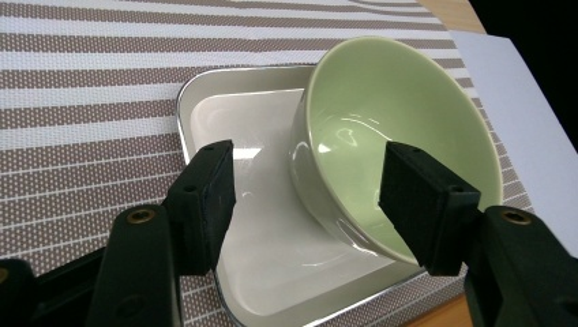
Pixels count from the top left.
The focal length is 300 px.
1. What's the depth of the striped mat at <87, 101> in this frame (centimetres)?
16.1 centimetres
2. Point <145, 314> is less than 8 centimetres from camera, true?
yes
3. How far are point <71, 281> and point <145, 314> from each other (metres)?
0.030 metres
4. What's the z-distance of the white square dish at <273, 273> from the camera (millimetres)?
164 millimetres
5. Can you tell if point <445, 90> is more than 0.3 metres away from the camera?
no
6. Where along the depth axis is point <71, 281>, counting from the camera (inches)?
2.5 inches
